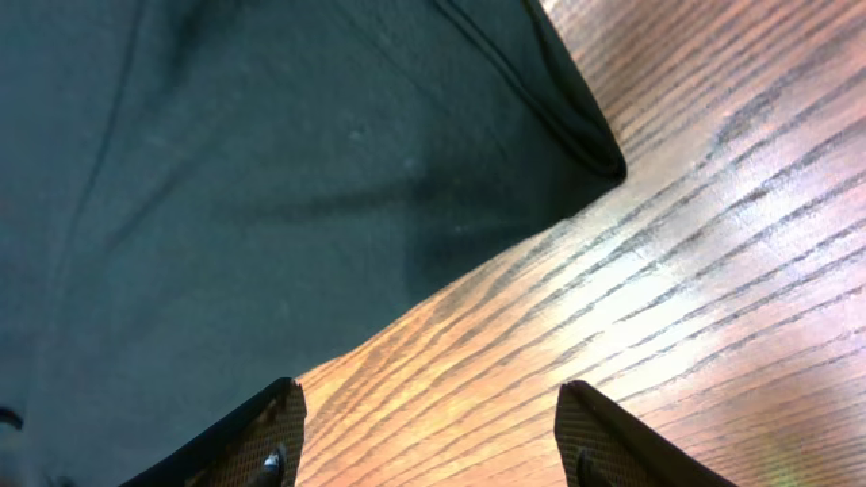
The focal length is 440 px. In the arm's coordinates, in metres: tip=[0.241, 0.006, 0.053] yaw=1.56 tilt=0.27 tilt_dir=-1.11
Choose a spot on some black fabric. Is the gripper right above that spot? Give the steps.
Black fabric: pixel (280, 156)
Going straight down, the gripper lands at: (473, 257)
Gap right in the picture ≈ -0.063 m
Gap up in the picture ≈ 0.029 m
Picture right, in the arm's axes = (cos(yaw), sin(yaw)) = (cos(1.56), sin(1.56)) = (0.011, 1.000)
Picture up, in the arm's axes = (-sin(yaw), cos(yaw)) = (-1.000, 0.011)
Move = gap right × picture right + gap up × picture up = -0.063 × (0.011, 1.000) + 0.029 × (-1.000, 0.011) = (-0.030, -0.063) m
Goal = tip + move = (0.241, 0.006) + (-0.030, -0.063) = (0.211, -0.057) m
Distance to move = √((-0.030)² + (-0.063)²) = 0.070 m
Lined up (within 0.02 m)? 0.070 ≥ 0.02, so no
